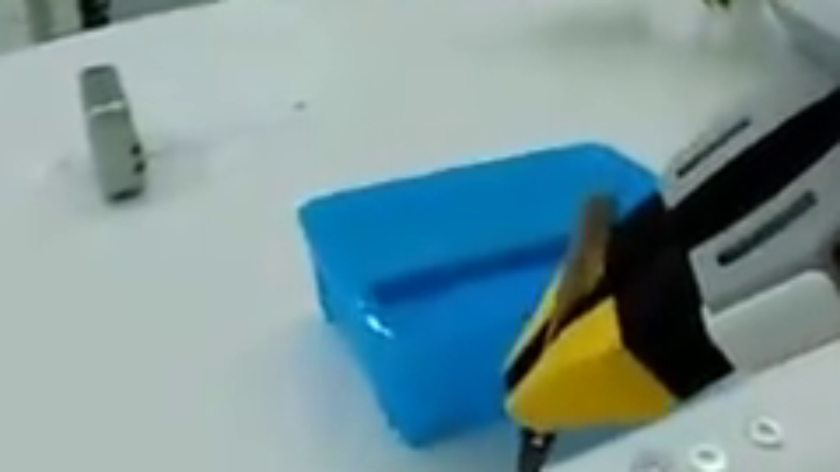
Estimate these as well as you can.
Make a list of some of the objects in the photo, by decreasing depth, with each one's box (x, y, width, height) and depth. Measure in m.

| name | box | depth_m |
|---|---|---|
| gray rectangular box | [80, 63, 67, 140] | 0.443 |
| blue plastic bin | [298, 143, 356, 305] | 0.364 |

